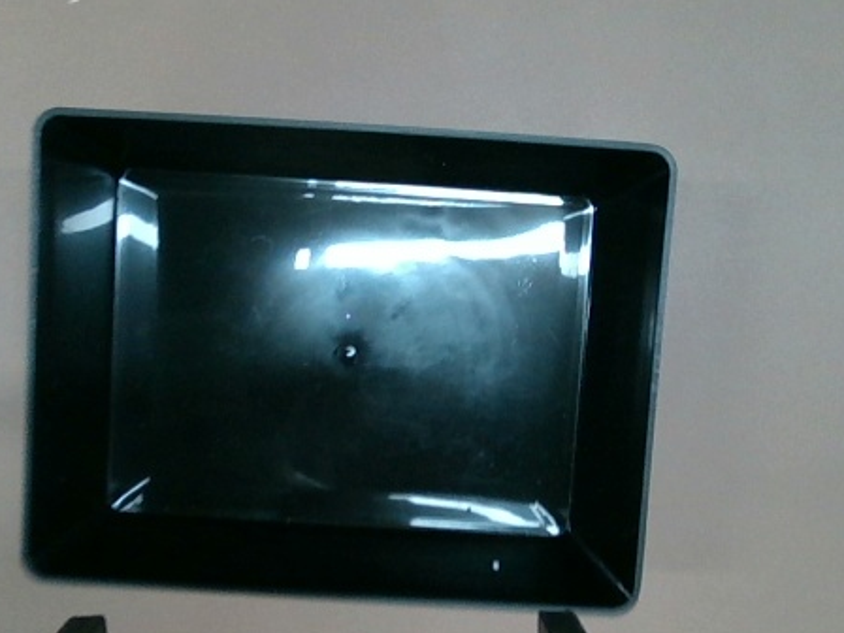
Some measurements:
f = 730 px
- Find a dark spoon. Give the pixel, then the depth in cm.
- Not in frame.
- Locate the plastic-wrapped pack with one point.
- Plastic-wrapped pack not found.
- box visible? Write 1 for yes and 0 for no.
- 1
